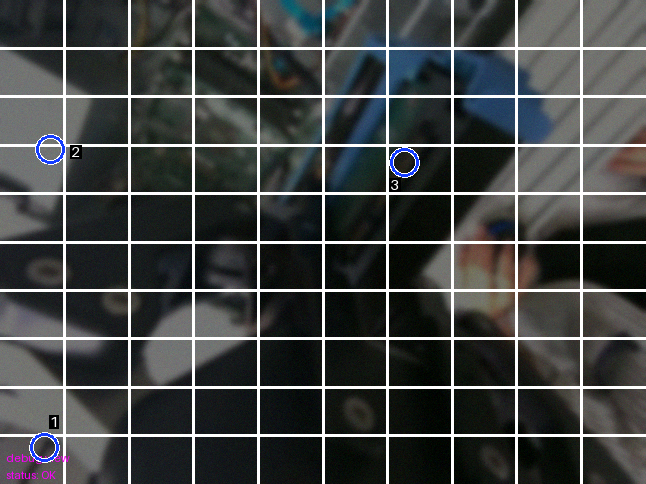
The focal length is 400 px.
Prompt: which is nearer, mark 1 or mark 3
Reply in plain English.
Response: That's mark 3.

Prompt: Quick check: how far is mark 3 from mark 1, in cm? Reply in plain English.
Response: roughly 159.7 centimeters

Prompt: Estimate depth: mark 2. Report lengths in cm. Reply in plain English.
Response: Roughly 36.1 centimeters.

